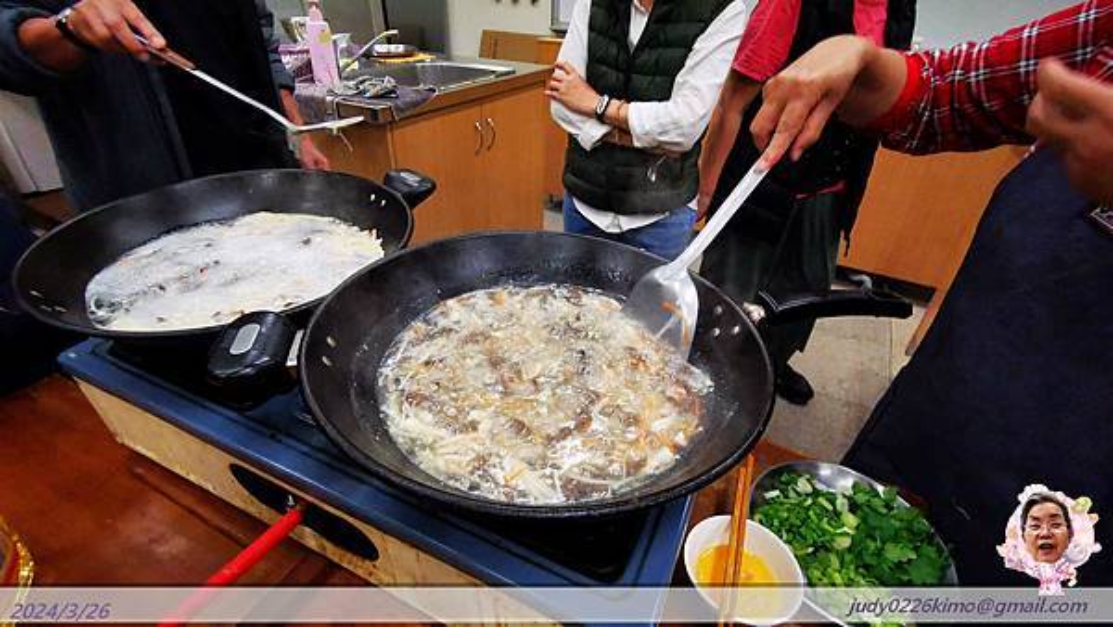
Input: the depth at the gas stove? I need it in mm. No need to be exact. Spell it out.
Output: Four hundred sixty-six millimetres.
